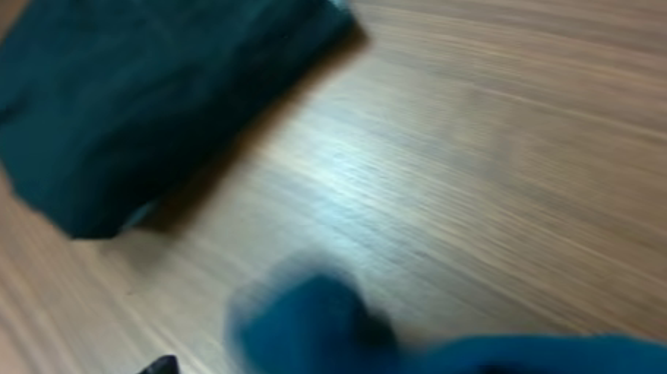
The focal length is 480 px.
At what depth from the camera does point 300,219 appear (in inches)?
12.12

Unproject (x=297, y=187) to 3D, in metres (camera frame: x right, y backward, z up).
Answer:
(-0.024, -0.318, -0.001)

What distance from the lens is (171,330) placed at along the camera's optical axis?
0.317 m

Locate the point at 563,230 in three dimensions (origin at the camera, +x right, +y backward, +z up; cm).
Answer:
(11.8, -24.3, -2.2)

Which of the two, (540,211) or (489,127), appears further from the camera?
(489,127)

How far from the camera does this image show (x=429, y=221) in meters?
0.273

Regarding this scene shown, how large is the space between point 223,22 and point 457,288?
0.757 feet

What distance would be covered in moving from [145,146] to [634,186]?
0.284 meters

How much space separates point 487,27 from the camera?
0.304 metres

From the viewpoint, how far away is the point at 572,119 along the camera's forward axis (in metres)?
0.261

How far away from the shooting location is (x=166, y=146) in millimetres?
316

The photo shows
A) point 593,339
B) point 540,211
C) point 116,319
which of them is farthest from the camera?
point 116,319

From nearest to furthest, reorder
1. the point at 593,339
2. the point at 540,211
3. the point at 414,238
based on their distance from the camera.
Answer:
the point at 593,339
the point at 540,211
the point at 414,238

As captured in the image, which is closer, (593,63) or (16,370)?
(593,63)

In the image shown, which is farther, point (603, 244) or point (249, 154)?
point (249, 154)

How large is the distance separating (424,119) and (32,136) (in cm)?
26.3

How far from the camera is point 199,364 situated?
299mm

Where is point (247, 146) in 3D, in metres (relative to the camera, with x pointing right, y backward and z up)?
(-0.062, -0.348, 0.029)

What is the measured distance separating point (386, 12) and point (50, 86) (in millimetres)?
239

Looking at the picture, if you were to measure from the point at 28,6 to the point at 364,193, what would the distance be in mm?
308

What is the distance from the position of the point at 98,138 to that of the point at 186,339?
0.470ft

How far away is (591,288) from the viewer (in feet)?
0.748

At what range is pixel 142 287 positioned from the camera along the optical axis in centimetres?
34.2
